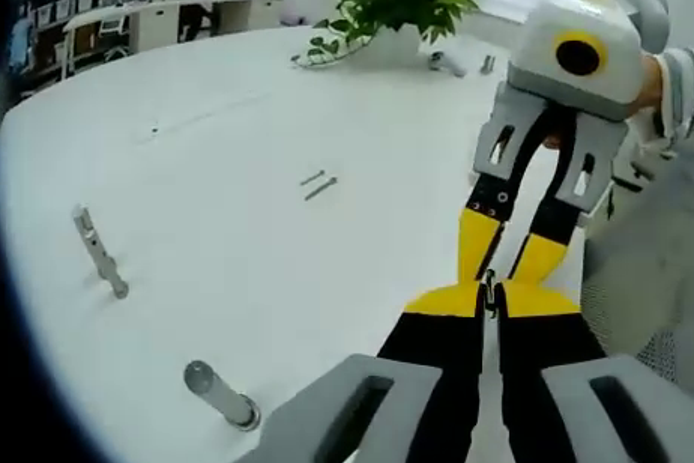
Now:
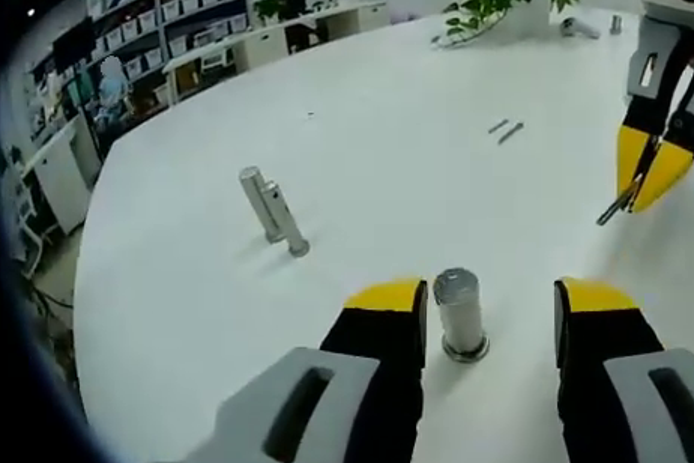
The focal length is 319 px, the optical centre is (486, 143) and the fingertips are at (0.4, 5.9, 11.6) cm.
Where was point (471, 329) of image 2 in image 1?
[234, 408]
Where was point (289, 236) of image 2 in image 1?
[111, 278]
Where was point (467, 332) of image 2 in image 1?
[231, 410]
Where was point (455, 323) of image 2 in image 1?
[216, 404]
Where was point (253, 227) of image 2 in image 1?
[86, 262]
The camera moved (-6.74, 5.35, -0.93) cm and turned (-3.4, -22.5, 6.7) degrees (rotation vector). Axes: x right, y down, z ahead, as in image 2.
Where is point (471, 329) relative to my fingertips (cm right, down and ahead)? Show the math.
Same point in image 1: (234, 408)
Lens distortion: too large to triangulate
Depth ≈ 13.4 cm
Right of the camera ≈ -0.7 cm
Down from the camera ≈ 8.9 cm
Offset = (right, down, depth) − fingertips = (-0.7, 8.9, 13.4) − (0.4, 5.9, 11.6) = (-1.1, 3.0, 1.8) cm
Between the fingers? no
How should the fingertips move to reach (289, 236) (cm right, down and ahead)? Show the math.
Same point in image 1: (111, 278)
Lens distortion: too large to triangulate
Depth ≈ 19.9 cm
Right of the camera ≈ -14.8 cm
Down from the camera ≈ 7.0 cm
Offset = (right, down, depth) − fingertips = (-14.8, 7.0, 19.9) − (0.4, 5.9, 11.6) = (-15.2, 1.1, 8.3) cm
Between the fingers? no
